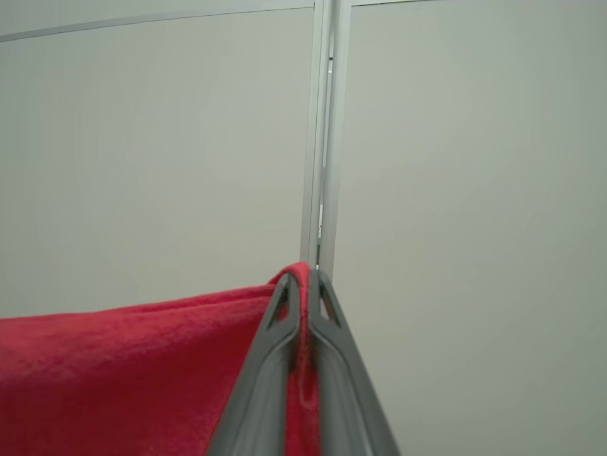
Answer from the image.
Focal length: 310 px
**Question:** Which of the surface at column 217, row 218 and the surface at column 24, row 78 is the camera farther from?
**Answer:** surface at column 24, row 78

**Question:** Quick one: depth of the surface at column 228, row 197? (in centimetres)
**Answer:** 71.5

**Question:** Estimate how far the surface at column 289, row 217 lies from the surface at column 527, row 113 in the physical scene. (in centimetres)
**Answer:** 50.5

